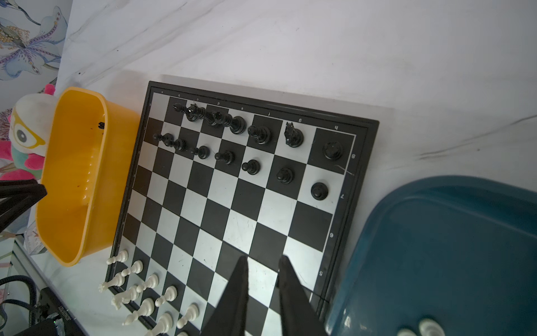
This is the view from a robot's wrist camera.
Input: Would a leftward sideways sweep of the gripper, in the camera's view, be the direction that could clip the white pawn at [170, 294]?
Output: yes
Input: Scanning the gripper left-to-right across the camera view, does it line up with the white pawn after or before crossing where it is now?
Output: before
